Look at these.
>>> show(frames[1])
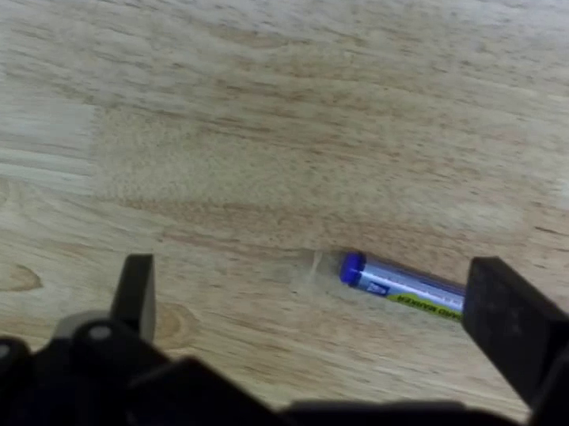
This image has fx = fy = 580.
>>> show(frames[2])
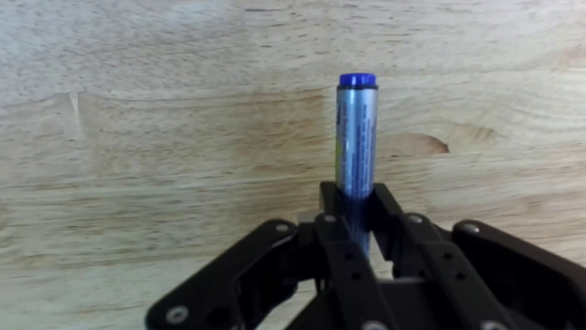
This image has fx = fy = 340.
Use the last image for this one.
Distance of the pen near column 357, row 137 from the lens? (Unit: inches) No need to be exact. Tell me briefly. Approximately 6 in.
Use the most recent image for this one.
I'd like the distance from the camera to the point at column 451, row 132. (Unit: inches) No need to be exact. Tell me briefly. Maybe 9 in.
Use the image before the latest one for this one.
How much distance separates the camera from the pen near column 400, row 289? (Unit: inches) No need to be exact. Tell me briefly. Around 12 in.
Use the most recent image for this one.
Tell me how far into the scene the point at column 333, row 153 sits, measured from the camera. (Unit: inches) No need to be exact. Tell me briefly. Somewhere near 8 in.
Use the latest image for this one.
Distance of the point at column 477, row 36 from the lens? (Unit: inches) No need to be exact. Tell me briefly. That's 8 in.
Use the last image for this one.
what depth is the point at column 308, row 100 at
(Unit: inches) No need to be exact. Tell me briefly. 8 in, roughly.
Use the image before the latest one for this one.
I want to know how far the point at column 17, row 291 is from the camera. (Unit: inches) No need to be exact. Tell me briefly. 13 in, roughly.
